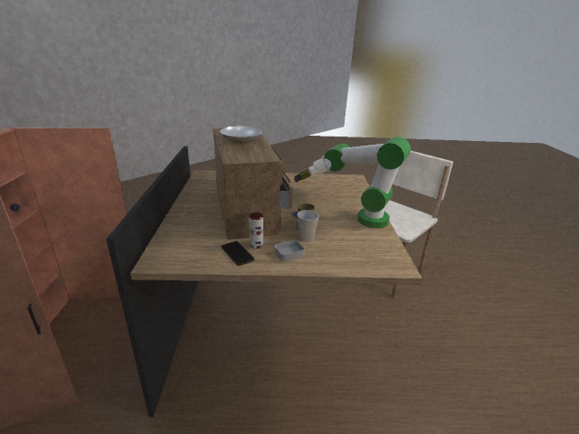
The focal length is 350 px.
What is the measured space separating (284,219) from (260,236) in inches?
10.56

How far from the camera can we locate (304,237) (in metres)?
1.40

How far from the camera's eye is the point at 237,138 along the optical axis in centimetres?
144.3

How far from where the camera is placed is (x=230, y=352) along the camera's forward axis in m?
1.87

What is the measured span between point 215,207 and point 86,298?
1.19 m

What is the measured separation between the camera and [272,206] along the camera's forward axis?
1.38 m

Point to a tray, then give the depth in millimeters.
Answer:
(289,250), 1341 millimeters

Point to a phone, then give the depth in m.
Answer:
(237, 253), 1.302 m

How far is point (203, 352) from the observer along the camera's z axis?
1862 mm

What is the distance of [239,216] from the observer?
136.5cm

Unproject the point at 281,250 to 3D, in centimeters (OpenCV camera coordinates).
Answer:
(-2.9, 12.9, 133.9)

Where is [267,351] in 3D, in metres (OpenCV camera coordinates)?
(-0.118, 0.718, 1.883)

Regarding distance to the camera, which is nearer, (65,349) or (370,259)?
(370,259)

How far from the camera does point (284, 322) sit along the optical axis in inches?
81.68

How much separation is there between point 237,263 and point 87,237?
121.4cm

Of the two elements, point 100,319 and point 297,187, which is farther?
point 100,319

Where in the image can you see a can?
(256, 230)

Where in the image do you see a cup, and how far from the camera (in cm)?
(307, 225), 136.1 cm

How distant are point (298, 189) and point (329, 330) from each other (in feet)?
2.75

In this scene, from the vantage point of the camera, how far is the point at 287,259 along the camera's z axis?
1.28m

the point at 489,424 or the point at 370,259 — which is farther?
the point at 489,424
